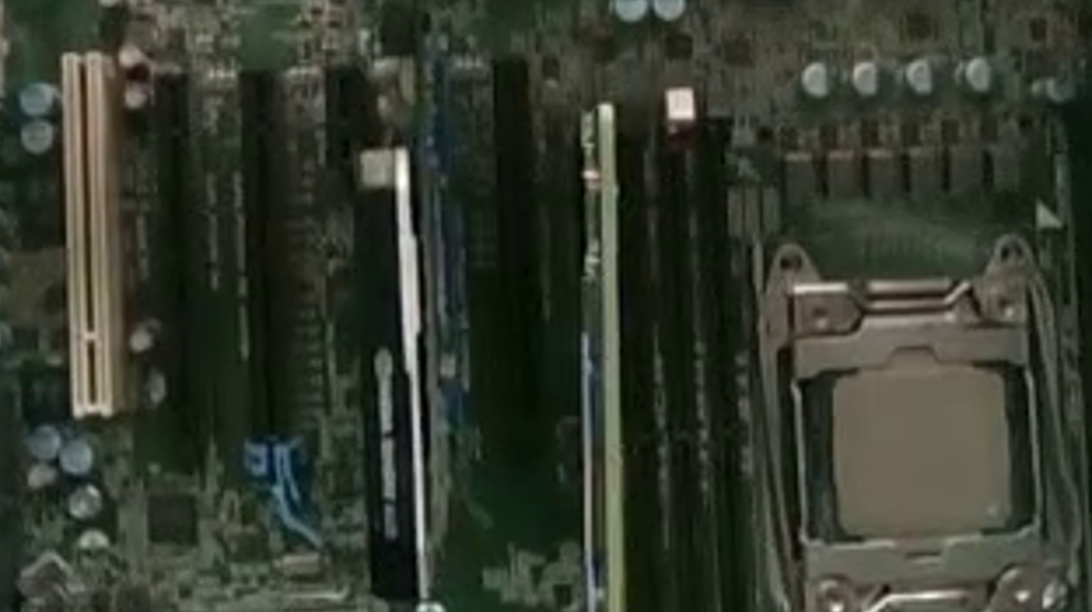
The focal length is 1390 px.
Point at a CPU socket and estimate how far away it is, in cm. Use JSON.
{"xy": [918, 505], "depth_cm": 33.7}
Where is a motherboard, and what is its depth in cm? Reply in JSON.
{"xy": [715, 250], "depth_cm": 34.3}
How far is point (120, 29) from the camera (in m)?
0.341
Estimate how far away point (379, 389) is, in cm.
27.1
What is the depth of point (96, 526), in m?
0.336
